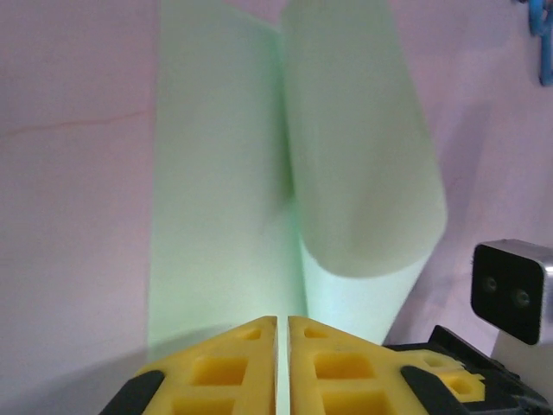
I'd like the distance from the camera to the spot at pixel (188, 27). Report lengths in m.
roughly 0.08 meters

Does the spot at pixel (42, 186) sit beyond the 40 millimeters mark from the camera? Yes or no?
yes

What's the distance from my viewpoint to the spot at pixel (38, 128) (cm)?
roughly 6 centimeters

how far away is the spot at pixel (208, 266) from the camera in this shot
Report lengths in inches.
roughly 4 inches

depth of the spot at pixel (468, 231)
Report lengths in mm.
roughly 271 millimeters

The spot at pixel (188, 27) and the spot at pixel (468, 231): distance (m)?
roughly 0.27 meters

